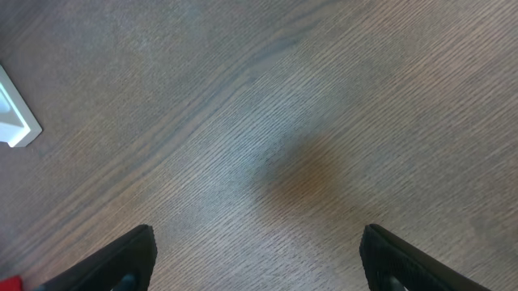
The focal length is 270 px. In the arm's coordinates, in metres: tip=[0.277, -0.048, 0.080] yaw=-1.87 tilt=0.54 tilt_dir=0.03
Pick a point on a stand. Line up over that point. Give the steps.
Stand: at (16, 121)
Where the gripper would land: (285, 190)
Offset right in the picture ≈ -0.225 m
Offset up in the picture ≈ 0.050 m
Picture right, in the arm's axes = (cos(yaw), sin(yaw)) = (cos(-1.87), sin(-1.87)) = (-0.295, -0.956)
Picture up, in the arm's axes = (-sin(yaw), cos(yaw)) = (0.956, -0.295)
Move = offset right × picture right + offset up × picture up = -0.225 × (-0.295, -0.956) + 0.050 × (0.956, -0.295) = (0.114, 0.200) m
New position = tip + move = (0.277, -0.048) + (0.114, 0.200) = (0.391, 0.152) m
Distance to move = √(0.114² + 0.200²) = 0.230 m
Lined up before moving (within 0.02 m)? 0.230 ≥ 0.02, so no
